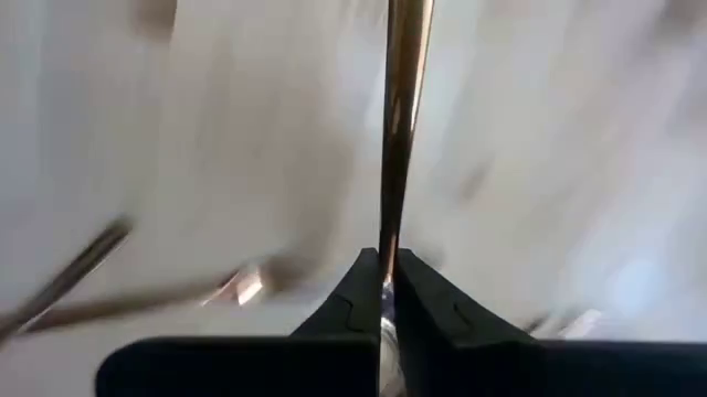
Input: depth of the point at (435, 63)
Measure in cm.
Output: roughly 18 centimeters
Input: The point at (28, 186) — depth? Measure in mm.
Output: roughly 155 millimeters
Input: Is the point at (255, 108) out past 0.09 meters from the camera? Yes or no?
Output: yes
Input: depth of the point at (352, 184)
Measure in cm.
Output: roughly 18 centimeters
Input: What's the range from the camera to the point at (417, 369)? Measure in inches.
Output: roughly 3 inches
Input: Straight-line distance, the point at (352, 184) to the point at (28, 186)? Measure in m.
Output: roughly 0.14 meters
